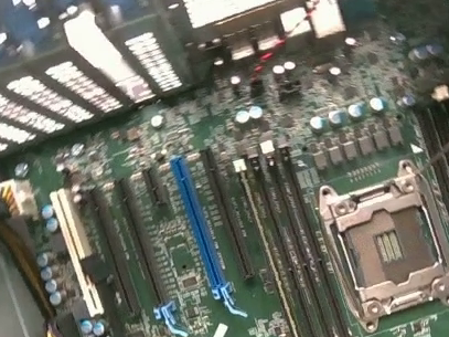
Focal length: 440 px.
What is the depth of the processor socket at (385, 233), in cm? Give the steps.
Real span ≈ 8.4 cm
Endpoints: (370, 187), (410, 308)
Apparent span = sqrt((410 - 370)^2 + (308 - 187)^2) = 127 px
Depth = focal length * real span / apparent span = 440 * 8.4 / 127 = 29.1 cm
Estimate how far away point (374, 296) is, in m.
0.29
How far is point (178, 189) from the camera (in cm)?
29.6
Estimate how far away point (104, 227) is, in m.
0.29
